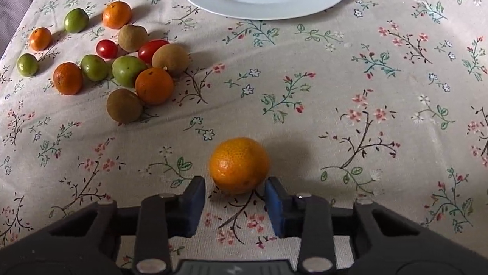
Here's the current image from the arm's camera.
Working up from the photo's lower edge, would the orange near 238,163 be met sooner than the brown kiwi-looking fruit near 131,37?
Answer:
yes
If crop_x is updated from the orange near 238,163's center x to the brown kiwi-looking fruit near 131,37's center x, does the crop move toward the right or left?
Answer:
left
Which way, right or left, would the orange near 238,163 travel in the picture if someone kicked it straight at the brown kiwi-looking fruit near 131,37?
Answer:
left
